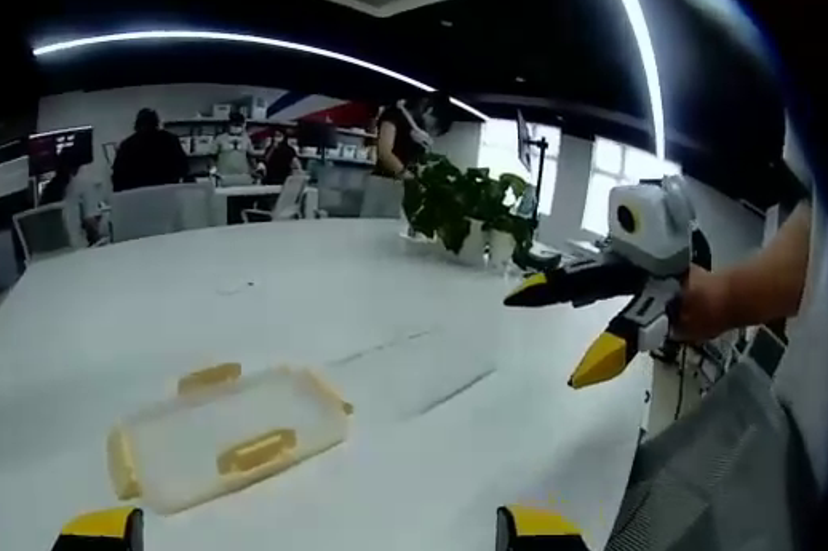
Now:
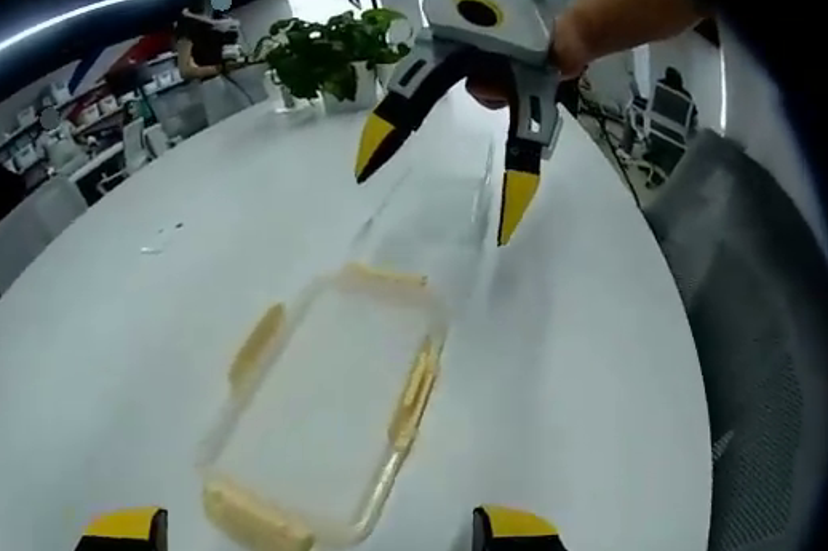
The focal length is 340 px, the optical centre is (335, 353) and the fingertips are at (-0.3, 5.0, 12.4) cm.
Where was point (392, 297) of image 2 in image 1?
[319, 405]
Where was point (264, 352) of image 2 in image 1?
[212, 386]
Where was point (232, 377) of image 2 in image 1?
[180, 386]
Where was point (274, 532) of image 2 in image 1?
[126, 471]
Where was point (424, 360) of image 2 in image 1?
[275, 440]
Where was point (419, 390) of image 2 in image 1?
[260, 454]
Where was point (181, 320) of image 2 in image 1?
[196, 343]
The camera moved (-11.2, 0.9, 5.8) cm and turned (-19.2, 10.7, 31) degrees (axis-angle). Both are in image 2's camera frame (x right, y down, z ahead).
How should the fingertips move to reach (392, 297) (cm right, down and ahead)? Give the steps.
In image 1: (319, 405)
Lens distortion: small
Without the rotation = (319, 405) rotated by (19.2, -10.7, -31) degrees = (256, 313)
Shift in x = 256 - 392 = -136 px
Pixels from centre = 256 - 335 = -79 px
Depth = (focal length · move right - pixels from centre · move ahead) / shift = (340 · (-11.2) - (-79) · 5.8) / (-136) = (-3808 - (-458.2)) / (-136) = -3349.8 / (-136) = 24.6 cm
Right of the camera = (x - centre x) · depth / focal length = (392 - 335) · 24.6 / 340 = 4.1 cm
Down from the camera = (y - centre y) · depth / focal length = (297 - 353) · 24.6 / 340 = -4.1 cm
Offset = (right, down, depth) - fingertips = (4.1, -4.1, 24.6) - (-0.3, 5.0, 12.4) = (4.4, -9.1, 12.2) cm
Between the fingers? no
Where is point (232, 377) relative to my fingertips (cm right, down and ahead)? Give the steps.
In image 1: (180, 386)
Lens distortion: too large to triangulate
Estimated depth ≈ 18.8 cm
Right of the camera ≈ -5.9 cm
Down from the camera ≈ 1.4 cm
Offset = (right, down, depth) - fingertips = (-5.9, 1.4, 18.8) - (-0.3, 5.0, 12.4) = (-5.6, -3.6, 6.4) cm
Between the fingers? no
